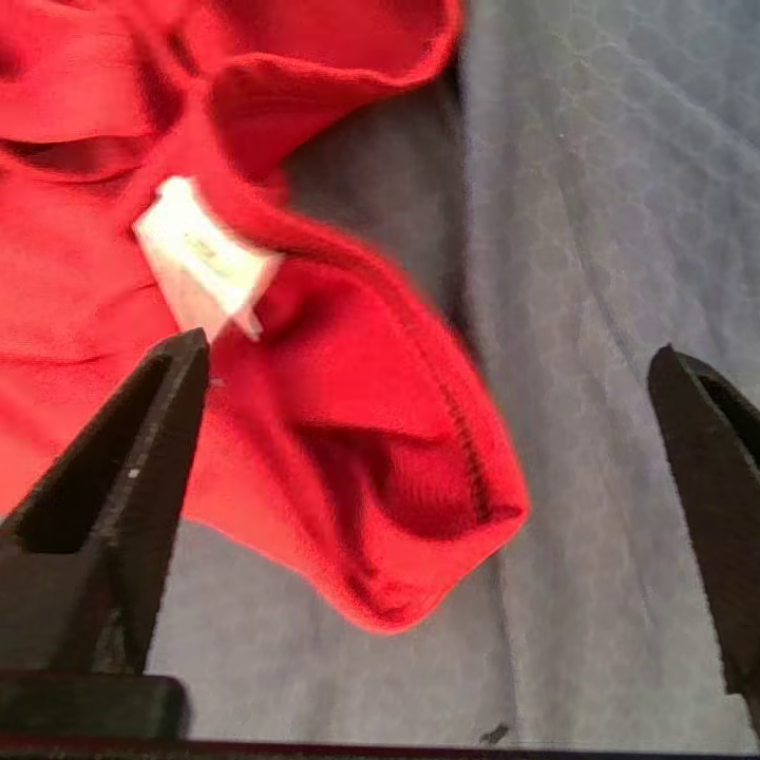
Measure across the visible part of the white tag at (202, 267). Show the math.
Physical size ≈ 3.1 cm
Edges: (140, 217), (251, 308)
Size in the image = √((251 - 140)² + (308 - 217)²) = 144 px
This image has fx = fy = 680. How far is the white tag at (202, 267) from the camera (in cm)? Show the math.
Depth = focal length · physical size / size in the image = 680 · 3.1 / 144 = 14.6 cm
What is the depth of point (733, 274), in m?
0.138
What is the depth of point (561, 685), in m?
0.176
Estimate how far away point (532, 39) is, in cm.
14.4
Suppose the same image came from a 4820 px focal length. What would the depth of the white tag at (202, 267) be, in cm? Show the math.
Depth = focal length · physical size / size in the image = 4820 · 3.1 / 144 = 103.8 cm
